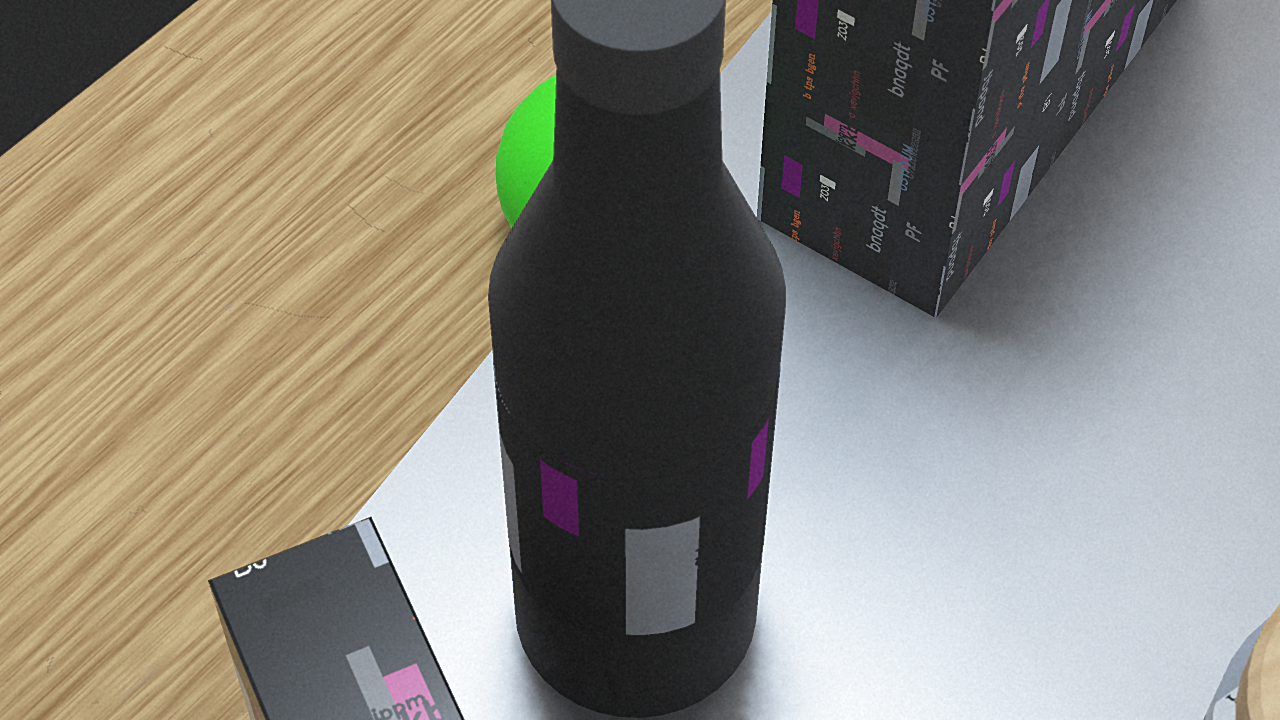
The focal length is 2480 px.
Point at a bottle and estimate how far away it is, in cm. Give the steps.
Location: (636, 370)
Endpoints: (493, 359), (780, 359)
Size in pixels = 780 - 493 = 287 px
Real size ≈ 5.7 cm
Depth = focal length * real size / size in pixels = 2480 * 5.7 / 287 = 49.3 cm
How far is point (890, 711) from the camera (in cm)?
59.9
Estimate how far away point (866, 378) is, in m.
0.650
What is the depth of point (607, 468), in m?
0.499
